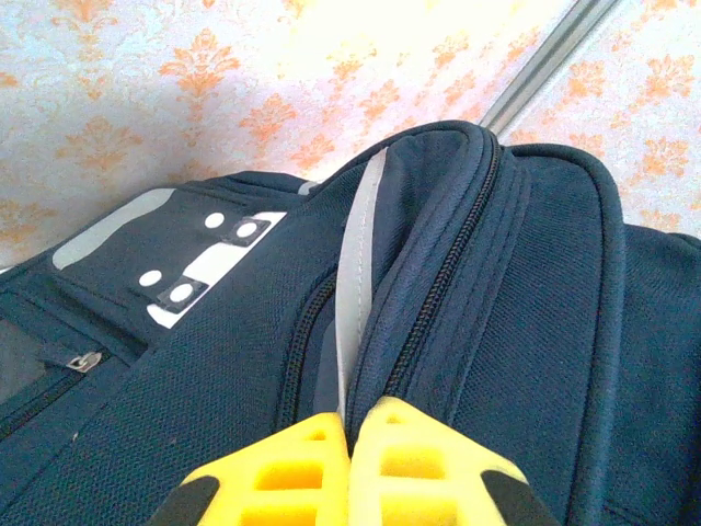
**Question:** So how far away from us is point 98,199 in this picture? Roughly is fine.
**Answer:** 35 cm

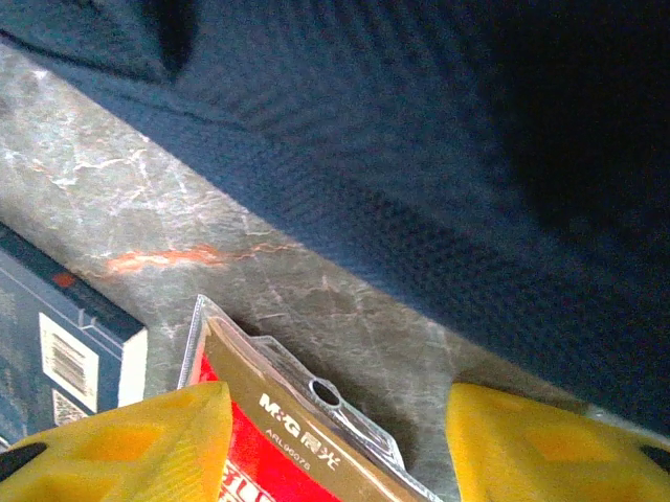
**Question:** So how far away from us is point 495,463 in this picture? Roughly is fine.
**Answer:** 7 cm

